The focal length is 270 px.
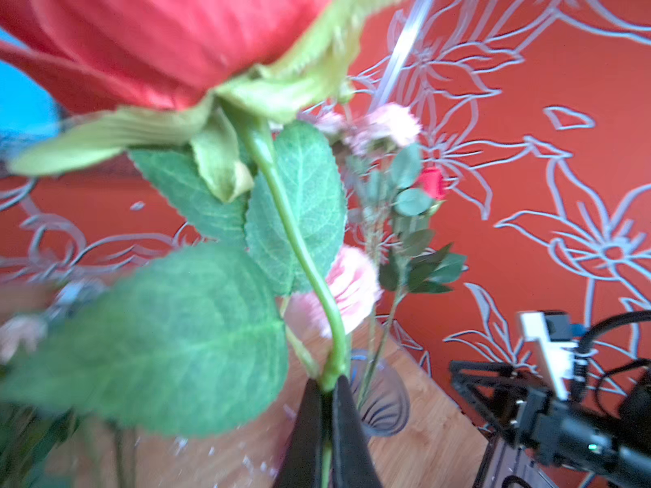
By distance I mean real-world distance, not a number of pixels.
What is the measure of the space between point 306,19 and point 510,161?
0.72 m

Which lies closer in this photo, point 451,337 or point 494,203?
point 494,203

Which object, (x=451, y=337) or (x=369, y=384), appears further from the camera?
(x=451, y=337)

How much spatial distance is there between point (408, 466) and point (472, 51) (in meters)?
0.86

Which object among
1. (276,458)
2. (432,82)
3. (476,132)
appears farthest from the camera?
(432,82)

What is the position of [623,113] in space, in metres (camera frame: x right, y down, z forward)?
(0.553, -0.227, 0.499)

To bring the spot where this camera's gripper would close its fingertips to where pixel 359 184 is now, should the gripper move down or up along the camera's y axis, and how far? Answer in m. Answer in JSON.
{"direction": "up", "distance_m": 0.117}

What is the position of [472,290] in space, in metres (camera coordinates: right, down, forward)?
(0.375, 0.111, 0.704)

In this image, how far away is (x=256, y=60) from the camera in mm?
60

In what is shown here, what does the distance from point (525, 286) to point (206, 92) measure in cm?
75.6

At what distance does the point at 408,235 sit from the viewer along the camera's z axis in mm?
349

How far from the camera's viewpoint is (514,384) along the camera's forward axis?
30.5 centimetres

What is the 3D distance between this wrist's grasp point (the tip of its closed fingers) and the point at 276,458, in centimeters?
43.8

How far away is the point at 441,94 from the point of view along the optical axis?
70.9cm

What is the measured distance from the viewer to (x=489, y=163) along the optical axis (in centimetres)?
65.0

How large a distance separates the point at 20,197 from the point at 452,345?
3.125 feet

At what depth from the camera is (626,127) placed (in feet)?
1.64

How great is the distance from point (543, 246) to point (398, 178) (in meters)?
0.47

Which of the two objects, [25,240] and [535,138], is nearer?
[25,240]

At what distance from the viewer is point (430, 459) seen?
21.42 inches

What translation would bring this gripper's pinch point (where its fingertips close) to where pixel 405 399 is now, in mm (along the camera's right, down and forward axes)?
(100, 132, 250)

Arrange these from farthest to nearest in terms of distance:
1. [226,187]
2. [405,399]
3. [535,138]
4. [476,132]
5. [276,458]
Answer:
[476,132]
[535,138]
[276,458]
[405,399]
[226,187]

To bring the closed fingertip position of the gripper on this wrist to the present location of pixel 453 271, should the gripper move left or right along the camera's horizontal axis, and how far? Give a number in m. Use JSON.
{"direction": "right", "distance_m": 0.180}

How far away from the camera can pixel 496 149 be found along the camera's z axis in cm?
63.8

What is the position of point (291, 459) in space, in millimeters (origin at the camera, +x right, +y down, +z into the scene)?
(-8, 45, 63)

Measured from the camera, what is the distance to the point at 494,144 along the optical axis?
25.27 inches

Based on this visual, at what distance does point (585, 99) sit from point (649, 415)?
0.54 metres
